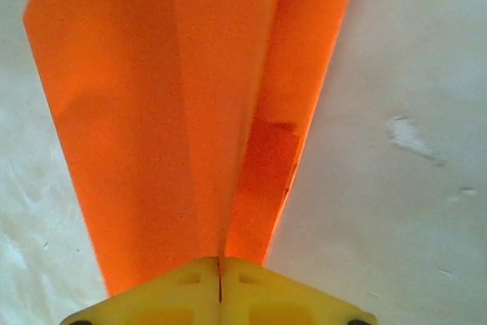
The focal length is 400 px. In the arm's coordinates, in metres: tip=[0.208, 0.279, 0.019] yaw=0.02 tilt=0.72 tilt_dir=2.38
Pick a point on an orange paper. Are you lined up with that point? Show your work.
Orange paper: pixel (182, 21)
Going straight down, the gripper lands at: (243, 265)
Gap right in the picture ≈ -0.019 m
Gap up in the picture ≈ 0.065 m
Picture right, in the arm's axes = (cos(yaw), sin(yaw)) = (cos(0.02), sin(0.02)) = (1.000, 0.020)
Picture up, in the arm's axes = (-sin(yaw), cos(yaw)) = (-0.020, 1.000)
Move = gap right × picture right + gap up × picture up = -0.019 × (1.000, 0.020) + 0.065 × (-0.020, 1.000) = (-0.020, 0.065) m
New position = tip + move = (0.208, 0.279) + (-0.020, 0.065) = (0.188, 0.344) m
Length of the move = √((-0.020)² + 0.065²) = 0.068 m
Lined up (within 0.02 m)? 0.068 ≥ 0.02, so no
